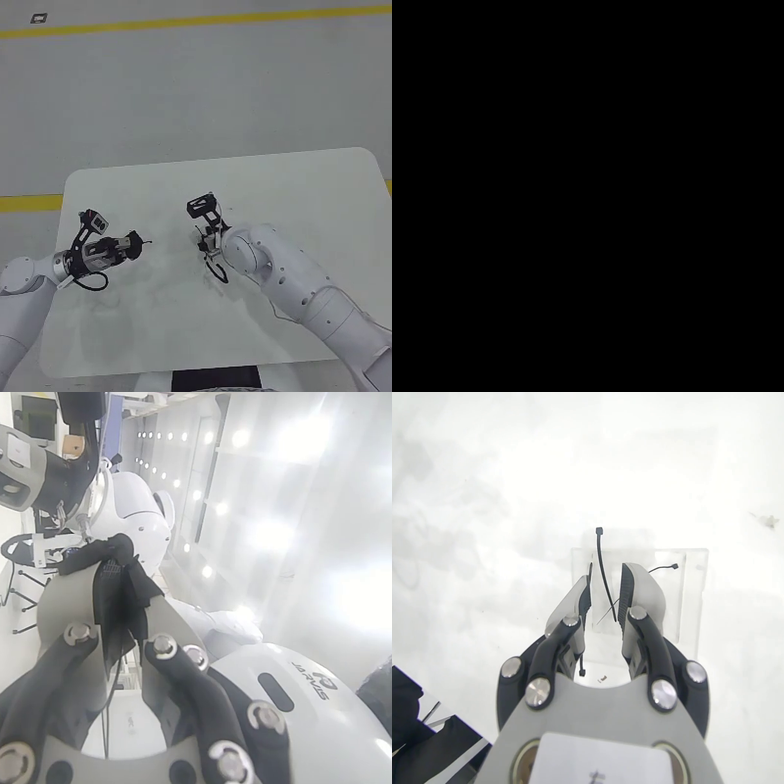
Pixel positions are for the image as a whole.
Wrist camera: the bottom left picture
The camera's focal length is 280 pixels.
Q: Compare the depth of pixel (335, 399) and pixel (187, 668). Which is farther?
A: pixel (335, 399)
Q: what depth is pixel (271, 591) at
Measure in meters.
A: 4.67 metres
Q: Checking: how far is pixel (183, 691) from pixel (158, 432), in meters?
A: 8.07 metres
Q: How far does the camera sit from pixel (158, 432), in meters?
A: 7.03 metres
Q: Camera distance of pixel (183, 691), in meters?
A: 0.08 metres
Q: Please tell me the depth of pixel (366, 558) as seen from the camera. Measure in meters.
A: 3.22 metres
